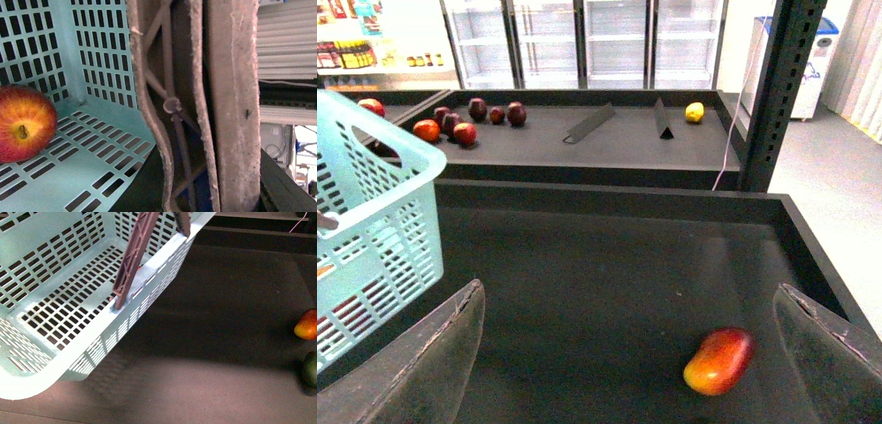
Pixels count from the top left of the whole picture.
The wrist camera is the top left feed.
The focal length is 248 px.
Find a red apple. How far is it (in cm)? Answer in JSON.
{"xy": [15, 123], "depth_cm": 23.5}
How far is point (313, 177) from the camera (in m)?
0.082
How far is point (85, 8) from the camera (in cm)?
30.6
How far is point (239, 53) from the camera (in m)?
0.071
